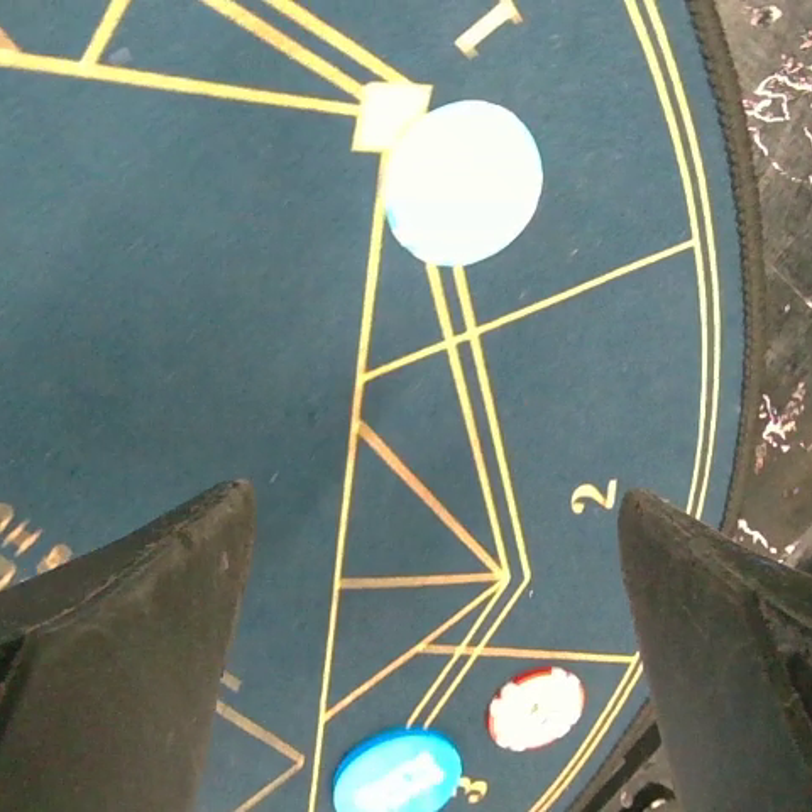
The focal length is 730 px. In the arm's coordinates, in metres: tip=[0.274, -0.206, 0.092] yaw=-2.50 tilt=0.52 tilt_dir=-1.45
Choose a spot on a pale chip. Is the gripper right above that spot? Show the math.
Pale chip: pixel (464, 181)
Where the gripper would land: (366, 373)
Gap right in the picture: about 0.028 m
Gap up in the picture: about 0.053 m
Picture right, in the arm's axes = (cos(yaw), sin(yaw)) = (cos(-2.50), sin(-2.50)) = (-0.801, -0.598)
Picture up, in the arm's axes = (-sin(yaw), cos(yaw)) = (0.598, -0.801)
Move = gap right * picture right + gap up * picture up = 0.028 * (-0.801, -0.598) + 0.053 * (0.598, -0.801) = (0.009, -0.059) m
Goal = tip + move = (0.274, -0.206) + (0.009, -0.059) = (0.283, -0.265) m
Distance to move = sqrt(0.009^2 + (-0.059)^2) = 0.060 m
Lined up (within 0.02 m)? 0.060 >= 0.02, so no
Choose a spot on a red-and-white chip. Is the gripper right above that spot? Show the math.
Red-and-white chip: pixel (535, 707)
Where the gripper would land: (366, 373)
Gap right in the picture: about 0.061 m
Gap up in the picture: about -0.148 m
Picture right, in the arm's axes = (cos(yaw), sin(yaw)) = (cos(-2.50), sin(-2.50)) = (-0.801, -0.598)
Picture up, in the arm's axes = (-sin(yaw), cos(yaw)) = (0.598, -0.801)
Move = gap right * picture right + gap up * picture up = 0.061 * (-0.801, -0.598) + (-0.148) * (0.598, -0.801) = (-0.137, 0.082) m
Goal = tip + move = (0.274, -0.206) + (-0.137, 0.082) = (0.137, -0.124) m
Distance to move = sqrt((-0.137)^2 + 0.082^2) = 0.160 m
Lined up (within 0.02 m)? 0.160 >= 0.02, so no
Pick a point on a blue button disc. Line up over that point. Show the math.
Blue button disc: pixel (396, 770)
Where the gripper would land: (366, 373)
Gap right in the picture: about 0.005 m
Gap up in the picture: about -0.162 m
Picture right, in the arm's axes = (cos(yaw), sin(yaw)) = (cos(-2.50), sin(-2.50)) = (-0.801, -0.598)
Picture up, in the arm's axes = (-sin(yaw), cos(yaw)) = (0.598, -0.801)
Move = gap right * picture right + gap up * picture up = 0.005 * (-0.801, -0.598) + (-0.162) * (0.598, -0.801) = (-0.101, 0.127) m
Goal = tip + move = (0.274, -0.206) + (-0.101, 0.127) = (0.173, -0.079) m
Distance to move = sqrt((-0.101)^2 + 0.127^2) = 0.162 m
Lined up before the move (within 0.02 m)? 0.162 >= 0.02, so no
